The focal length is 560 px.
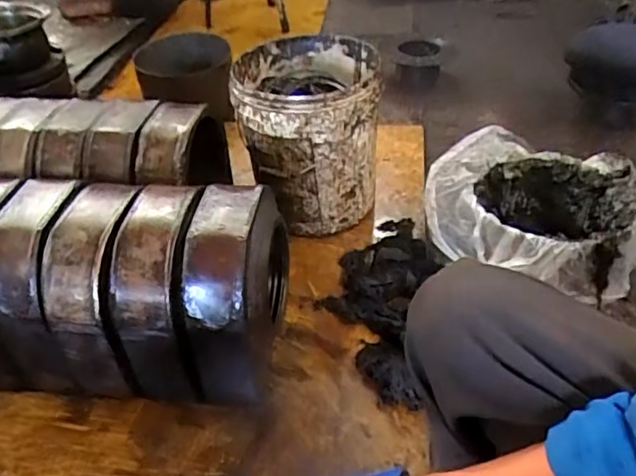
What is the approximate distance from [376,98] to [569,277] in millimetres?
614

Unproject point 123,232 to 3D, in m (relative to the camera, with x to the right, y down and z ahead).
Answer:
(-0.298, -0.008, 0.862)

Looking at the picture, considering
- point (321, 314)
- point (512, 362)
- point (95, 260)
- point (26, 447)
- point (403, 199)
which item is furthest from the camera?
point (403, 199)

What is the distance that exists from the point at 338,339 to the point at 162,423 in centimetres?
35.1

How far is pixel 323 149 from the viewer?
125.6cm

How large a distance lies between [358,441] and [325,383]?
13.2 cm

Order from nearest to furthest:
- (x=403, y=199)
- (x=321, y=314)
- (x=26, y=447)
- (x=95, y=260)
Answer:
(x=95, y=260) < (x=26, y=447) < (x=321, y=314) < (x=403, y=199)

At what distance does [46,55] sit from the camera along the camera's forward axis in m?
1.910

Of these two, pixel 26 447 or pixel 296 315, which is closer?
pixel 26 447

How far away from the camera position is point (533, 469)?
415mm

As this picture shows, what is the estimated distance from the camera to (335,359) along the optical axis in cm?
105.1

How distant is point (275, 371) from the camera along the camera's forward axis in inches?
40.85

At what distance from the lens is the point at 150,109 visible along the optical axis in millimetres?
1318

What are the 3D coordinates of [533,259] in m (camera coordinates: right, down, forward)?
(0.385, 0.038, 1.006)

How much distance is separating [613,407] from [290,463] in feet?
1.983

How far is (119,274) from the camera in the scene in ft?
2.805

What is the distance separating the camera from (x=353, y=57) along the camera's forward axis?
176.1 centimetres

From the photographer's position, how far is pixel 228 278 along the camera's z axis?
85.9 cm

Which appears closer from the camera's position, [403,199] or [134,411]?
[134,411]

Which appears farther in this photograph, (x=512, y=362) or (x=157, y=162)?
(x=157, y=162)

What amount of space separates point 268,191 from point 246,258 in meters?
0.200

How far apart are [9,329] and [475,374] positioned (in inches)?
30.48

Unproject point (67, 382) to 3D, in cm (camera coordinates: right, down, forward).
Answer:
(-43.9, 25.3, 98.9)
